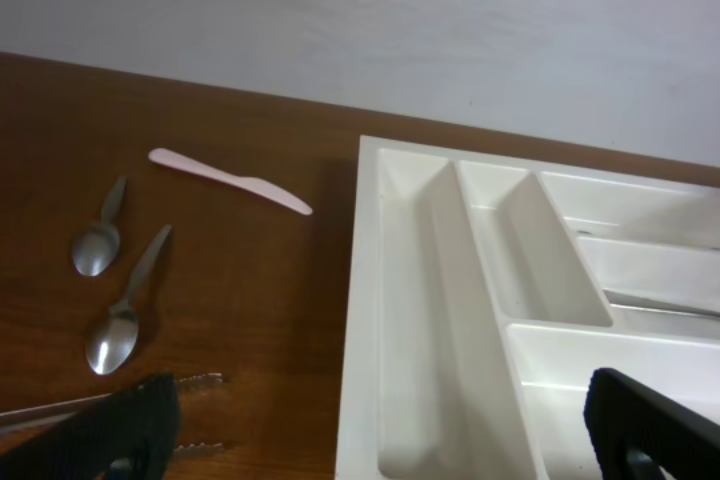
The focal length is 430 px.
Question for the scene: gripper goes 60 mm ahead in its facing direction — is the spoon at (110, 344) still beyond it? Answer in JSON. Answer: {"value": true}
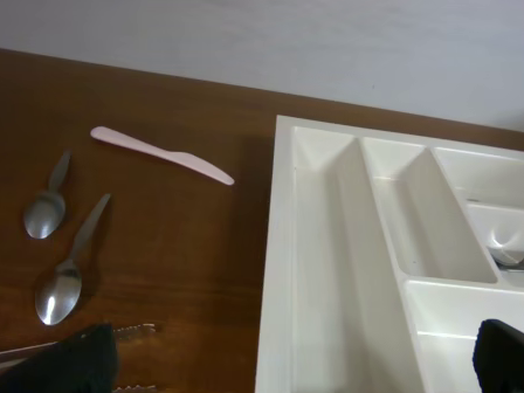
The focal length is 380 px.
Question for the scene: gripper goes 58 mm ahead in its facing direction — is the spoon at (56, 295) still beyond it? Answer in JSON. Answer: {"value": true}
